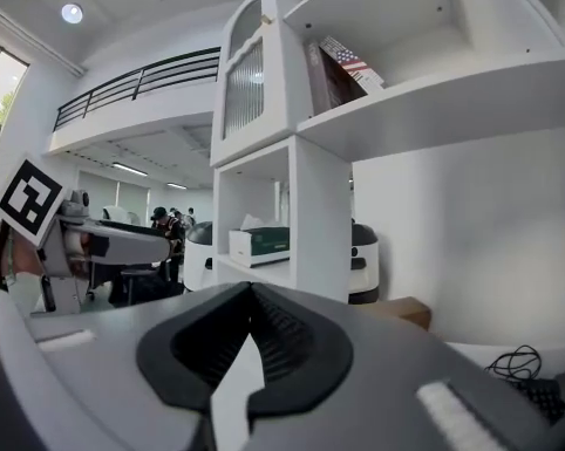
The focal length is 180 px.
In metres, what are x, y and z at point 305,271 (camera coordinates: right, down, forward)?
(0.038, 0.076, 0.296)

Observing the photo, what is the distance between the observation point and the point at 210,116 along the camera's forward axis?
1813mm

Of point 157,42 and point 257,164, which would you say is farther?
point 157,42

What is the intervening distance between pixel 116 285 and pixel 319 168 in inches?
61.88

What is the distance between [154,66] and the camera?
170.2 cm

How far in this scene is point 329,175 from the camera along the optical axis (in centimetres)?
35.3

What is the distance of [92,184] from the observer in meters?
3.067

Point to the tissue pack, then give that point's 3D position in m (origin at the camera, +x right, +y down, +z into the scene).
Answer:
[260, 243], at (-0.044, 0.037, 0.367)

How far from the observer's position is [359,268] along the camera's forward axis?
102.9 centimetres

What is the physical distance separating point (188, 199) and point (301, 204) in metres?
6.020

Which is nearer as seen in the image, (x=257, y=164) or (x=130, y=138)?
(x=257, y=164)

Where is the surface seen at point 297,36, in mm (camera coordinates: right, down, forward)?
(57, -448, 289)

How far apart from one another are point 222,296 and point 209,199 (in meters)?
5.974

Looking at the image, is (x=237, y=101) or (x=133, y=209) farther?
(x=133, y=209)

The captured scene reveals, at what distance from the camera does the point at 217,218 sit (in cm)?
46.0

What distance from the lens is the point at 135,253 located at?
13.4 centimetres

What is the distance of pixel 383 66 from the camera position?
0.338 meters

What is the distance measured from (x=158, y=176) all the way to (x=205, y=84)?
11.578ft
